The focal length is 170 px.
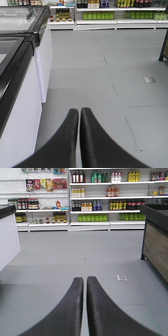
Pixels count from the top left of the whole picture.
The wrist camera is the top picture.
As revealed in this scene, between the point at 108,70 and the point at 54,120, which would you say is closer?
the point at 54,120

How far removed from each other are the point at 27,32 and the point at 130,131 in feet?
3.523

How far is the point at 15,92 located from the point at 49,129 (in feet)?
3.071

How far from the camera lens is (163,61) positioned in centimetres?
247.9

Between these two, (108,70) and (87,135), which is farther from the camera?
(108,70)

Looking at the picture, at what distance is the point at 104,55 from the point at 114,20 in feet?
4.971

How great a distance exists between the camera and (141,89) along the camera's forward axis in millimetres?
1919

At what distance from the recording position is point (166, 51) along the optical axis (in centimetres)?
233.5

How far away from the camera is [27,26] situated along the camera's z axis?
1.040 metres

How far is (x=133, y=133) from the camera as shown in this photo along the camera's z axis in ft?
4.626

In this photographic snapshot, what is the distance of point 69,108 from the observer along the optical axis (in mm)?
1640

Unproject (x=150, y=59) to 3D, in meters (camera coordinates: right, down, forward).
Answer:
(0.978, -0.369, 2.554)

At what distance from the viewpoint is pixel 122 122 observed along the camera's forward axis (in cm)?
150.6

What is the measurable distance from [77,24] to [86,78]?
1965 millimetres

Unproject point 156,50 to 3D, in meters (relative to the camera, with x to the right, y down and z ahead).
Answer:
(1.173, -0.551, 2.825)

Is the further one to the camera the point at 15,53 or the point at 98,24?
the point at 98,24

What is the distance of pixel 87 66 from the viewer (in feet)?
7.606
